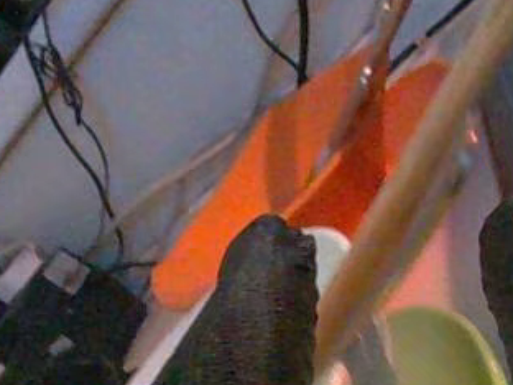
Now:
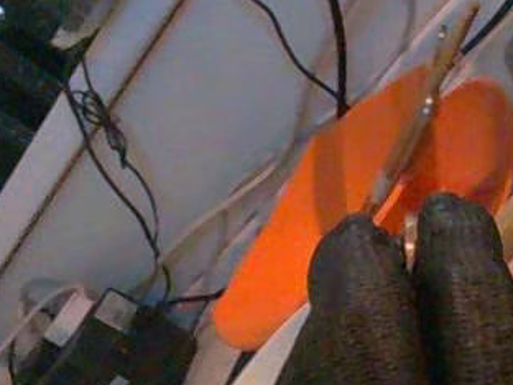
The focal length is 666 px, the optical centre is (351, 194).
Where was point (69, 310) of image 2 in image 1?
[17, 267]
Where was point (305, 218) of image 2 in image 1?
[254, 186]
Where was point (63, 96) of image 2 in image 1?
[22, 48]
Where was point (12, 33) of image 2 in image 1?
out of view
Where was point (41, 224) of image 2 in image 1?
out of view
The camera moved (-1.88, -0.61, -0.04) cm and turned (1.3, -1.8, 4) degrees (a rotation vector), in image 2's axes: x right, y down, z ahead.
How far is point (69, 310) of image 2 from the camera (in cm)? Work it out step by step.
Match in image 1: (17, 267)
Lens distortion: small
With the camera's turn undone = (17, 267) rotated by (-1.3, 1.8, -4) degrees = (48, 303)
Disparity in x = 48 - 69 = -21 px
Pixels from centre = 48 - 351 = -303 px
Depth = (focal length * move right - pixels from centre * move ahead) / disparity = (666 * (-1.88) - (-303) * (-0.04)) / (-21) = (-1252.08 - 12.12) / (-21) = -1264.2 / (-21) = 60.2 cm
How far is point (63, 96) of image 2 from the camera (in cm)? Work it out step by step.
Match in image 1: (22, 48)
Lens distortion: small
With the camera's turn undone = (22, 48) rotated by (-1.3, 1.8, -4) degrees = (40, 88)
Disparity in x = 40 - 63 = -23 px
Pixels from centre = 40 - 351 = -311 px
Depth = (focal length * move right - pixels from centre * move ahead) / disparity = (666 * (-1.88) - (-311) * (-0.04)) / (-23) = (-1252.08 - 12.44) / (-23) = -1264.52 / (-23) = 55.0 cm
